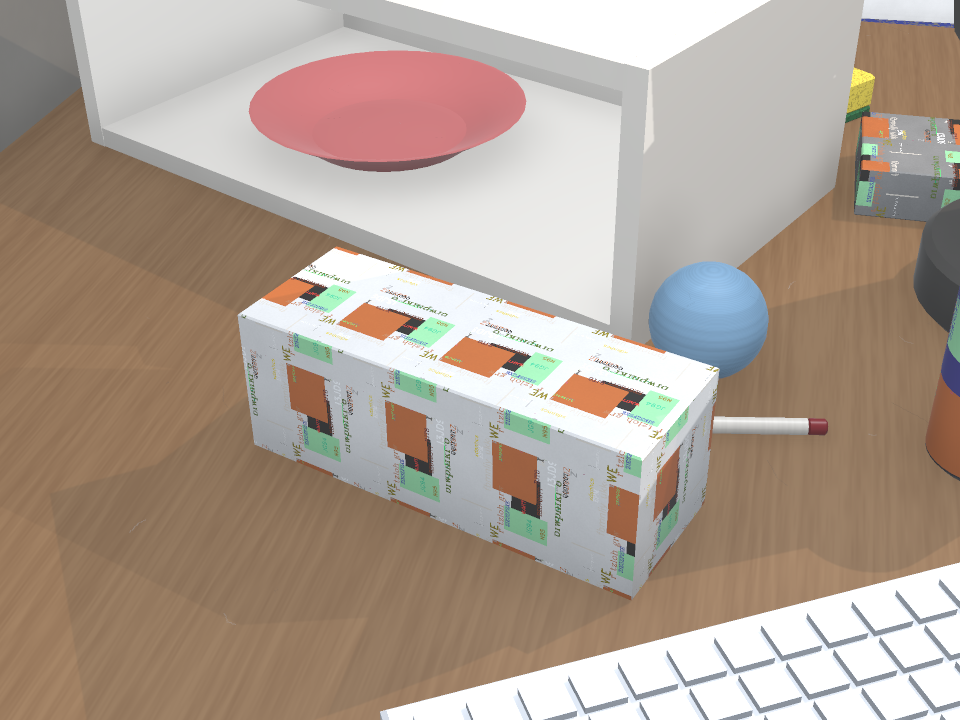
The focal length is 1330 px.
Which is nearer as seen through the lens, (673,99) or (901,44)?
(673,99)

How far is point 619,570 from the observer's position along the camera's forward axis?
0.519 meters

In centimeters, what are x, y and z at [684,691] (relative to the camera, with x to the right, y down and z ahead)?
(7.2, 11.6, 46.8)

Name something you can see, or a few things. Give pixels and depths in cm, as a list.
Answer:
- box (483, 414): 51.7 cm
- plate (387, 108): 88.1 cm

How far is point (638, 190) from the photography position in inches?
24.26

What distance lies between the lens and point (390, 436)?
1.816 feet

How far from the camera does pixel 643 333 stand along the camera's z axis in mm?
670

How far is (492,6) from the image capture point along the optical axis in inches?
25.69

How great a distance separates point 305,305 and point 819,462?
238 mm

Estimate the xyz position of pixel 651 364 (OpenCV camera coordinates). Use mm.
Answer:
(69, 2, 534)

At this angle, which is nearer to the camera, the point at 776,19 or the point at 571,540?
the point at 571,540

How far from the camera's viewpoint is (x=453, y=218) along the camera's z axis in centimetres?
76.1

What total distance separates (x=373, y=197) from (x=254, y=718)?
38.0 centimetres

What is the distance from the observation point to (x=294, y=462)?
23.56 inches

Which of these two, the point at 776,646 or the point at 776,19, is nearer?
the point at 776,646

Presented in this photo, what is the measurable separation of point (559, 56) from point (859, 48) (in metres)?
0.480

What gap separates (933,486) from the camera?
0.581 metres

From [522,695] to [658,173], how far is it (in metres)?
0.268
